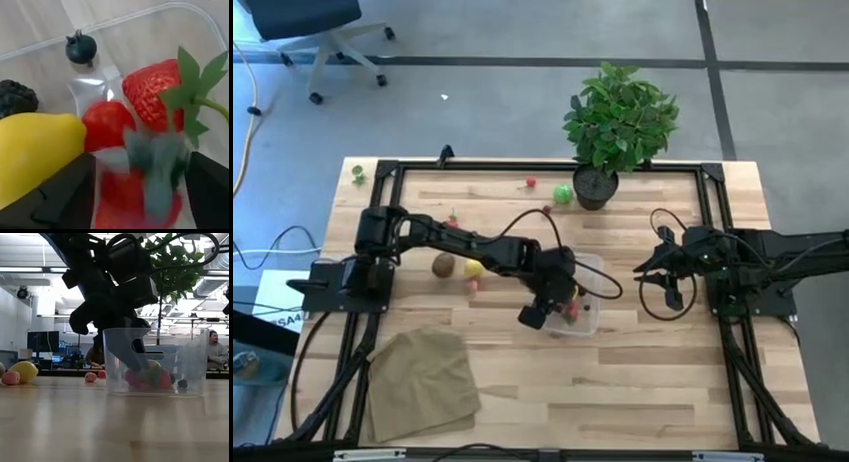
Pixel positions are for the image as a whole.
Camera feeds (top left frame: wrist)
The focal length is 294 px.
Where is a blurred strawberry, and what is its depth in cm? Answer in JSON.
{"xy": [139, 208], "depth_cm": 10.3}
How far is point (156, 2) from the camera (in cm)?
14.8
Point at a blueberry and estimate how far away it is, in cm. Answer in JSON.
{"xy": [79, 48], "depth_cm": 13.1}
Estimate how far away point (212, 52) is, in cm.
14.3
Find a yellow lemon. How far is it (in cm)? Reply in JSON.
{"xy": [14, 167], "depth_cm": 9.6}
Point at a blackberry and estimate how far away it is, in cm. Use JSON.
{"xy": [7, 99], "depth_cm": 11.9}
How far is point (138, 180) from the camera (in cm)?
10.2
